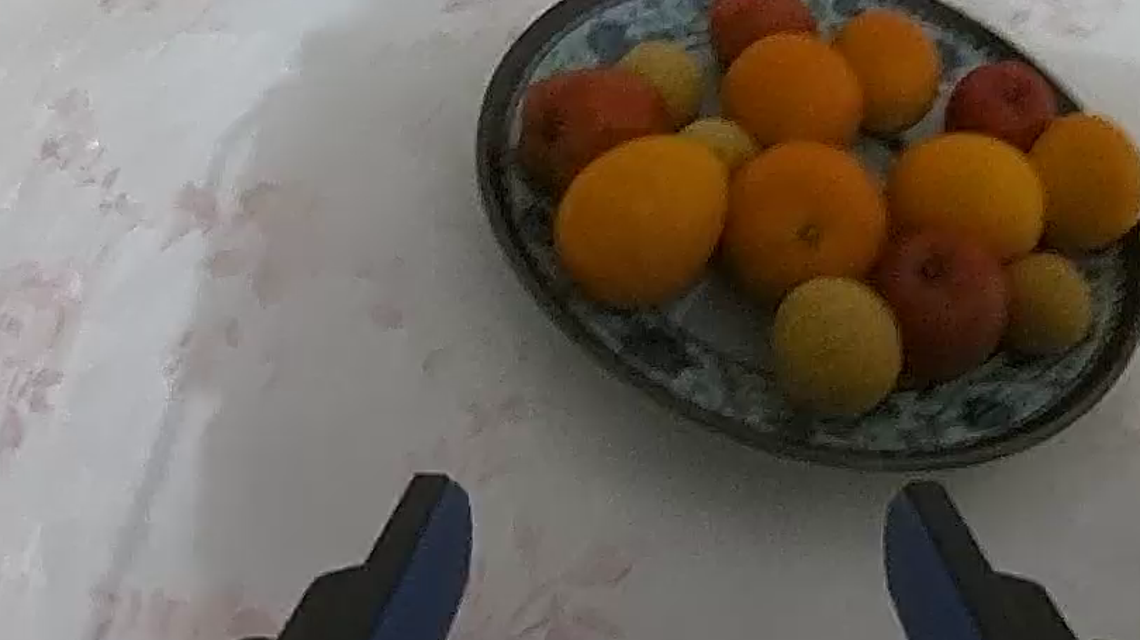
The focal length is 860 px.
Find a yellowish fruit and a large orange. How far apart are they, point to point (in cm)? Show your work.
Yellowish fruit: at (836, 349), depth ~ 16.1 cm
Large orange: at (641, 215), depth ~ 16.7 cm
Difference in the image plane ~ 4.5 cm
Depth difference = 16.7 - 16.1 = 0.6 cm
Total distance = sqrt(difference in the image plane**2 + depth difference**2) = sqrt(4.5**2 + 0.6**2) = 4.5 cm
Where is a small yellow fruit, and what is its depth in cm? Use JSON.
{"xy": [1047, 297], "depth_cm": 17.9}
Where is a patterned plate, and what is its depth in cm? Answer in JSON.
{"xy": [695, 355], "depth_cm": 18.1}
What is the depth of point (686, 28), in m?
0.248
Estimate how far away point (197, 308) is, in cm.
17.9
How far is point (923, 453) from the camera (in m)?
0.162
